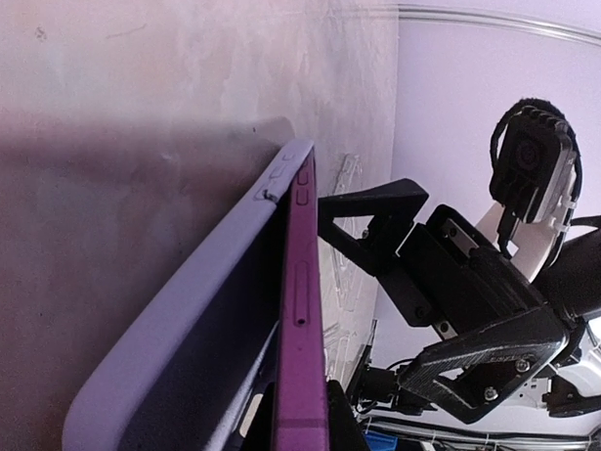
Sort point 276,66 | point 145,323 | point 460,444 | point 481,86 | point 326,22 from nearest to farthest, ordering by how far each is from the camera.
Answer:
point 145,323 < point 276,66 < point 326,22 < point 481,86 < point 460,444

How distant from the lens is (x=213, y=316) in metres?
0.074

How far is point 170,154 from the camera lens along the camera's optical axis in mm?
87

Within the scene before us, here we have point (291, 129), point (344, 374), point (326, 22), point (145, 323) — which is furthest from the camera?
point (344, 374)

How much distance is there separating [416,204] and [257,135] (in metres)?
0.118

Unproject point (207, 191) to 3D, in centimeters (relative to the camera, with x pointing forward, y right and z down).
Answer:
(10.6, -2.9, -1.1)

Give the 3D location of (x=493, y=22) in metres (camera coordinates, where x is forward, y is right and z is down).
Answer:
(0.615, 0.448, -0.468)

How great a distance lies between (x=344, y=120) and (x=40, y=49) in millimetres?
238

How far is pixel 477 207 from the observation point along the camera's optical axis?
687 mm

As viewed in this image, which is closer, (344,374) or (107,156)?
(107,156)

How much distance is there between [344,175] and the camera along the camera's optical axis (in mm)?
275

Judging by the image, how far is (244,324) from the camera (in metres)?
0.100

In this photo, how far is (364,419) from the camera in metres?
0.794

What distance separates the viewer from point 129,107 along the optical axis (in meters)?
0.070

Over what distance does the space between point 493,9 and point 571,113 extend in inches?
11.55

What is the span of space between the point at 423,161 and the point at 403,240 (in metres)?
0.559

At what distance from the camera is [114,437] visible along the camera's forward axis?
0.040 meters

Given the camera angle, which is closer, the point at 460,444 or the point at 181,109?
the point at 181,109

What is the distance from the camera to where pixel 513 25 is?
60.2cm

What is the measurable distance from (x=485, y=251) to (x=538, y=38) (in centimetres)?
77.2

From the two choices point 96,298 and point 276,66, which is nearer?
point 96,298

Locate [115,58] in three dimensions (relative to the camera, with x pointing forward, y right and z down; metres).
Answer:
(0.063, -0.041, -0.037)

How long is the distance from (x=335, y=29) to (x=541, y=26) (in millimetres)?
720
